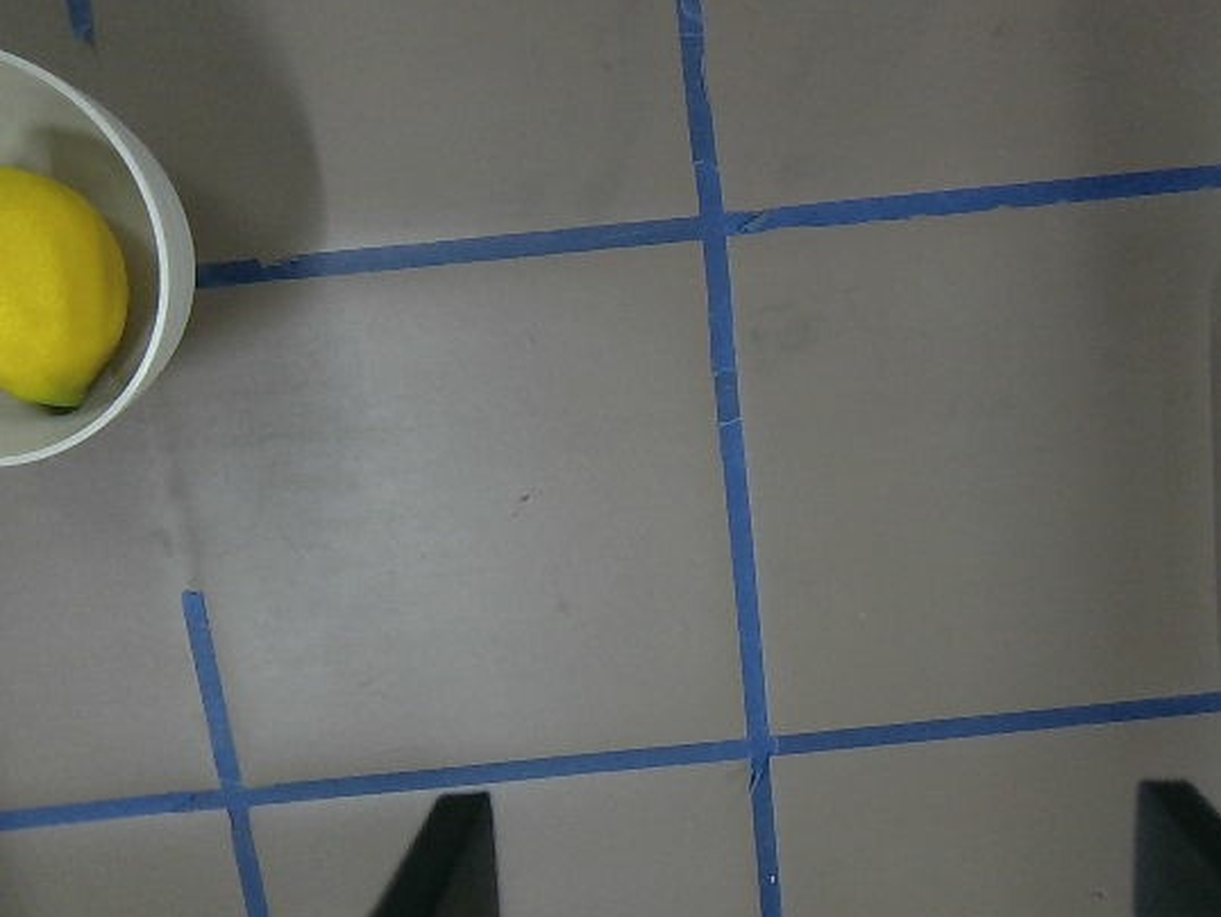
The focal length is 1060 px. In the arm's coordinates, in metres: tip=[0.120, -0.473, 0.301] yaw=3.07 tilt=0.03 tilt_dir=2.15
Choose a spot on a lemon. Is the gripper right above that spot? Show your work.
Lemon: pixel (51, 289)
Going straight down, the gripper lands at: (747, 468)
Error right in the image: about -0.259 m
Error up in the image: about 0.084 m
Image right, in the arm's axes = (cos(yaw), sin(yaw)) = (cos(3.07), sin(3.07)) = (-0.997, 0.072)
Image up, in the arm's axes = (-sin(yaw), cos(yaw)) = (-0.072, -0.997)
Move = error right * image right + error up * image up = -0.259 * (-0.997, 0.072) + 0.084 * (-0.072, -0.997) = (0.252, -0.102) m
Goal = tip + move = (0.120, -0.473) + (0.252, -0.102) = (0.372, -0.575) m
Distance to move = sqrt(0.252^2 + (-0.102)^2) = 0.272 m
Lined up (within 0.02 m)? 0.272 >= 0.02, so no
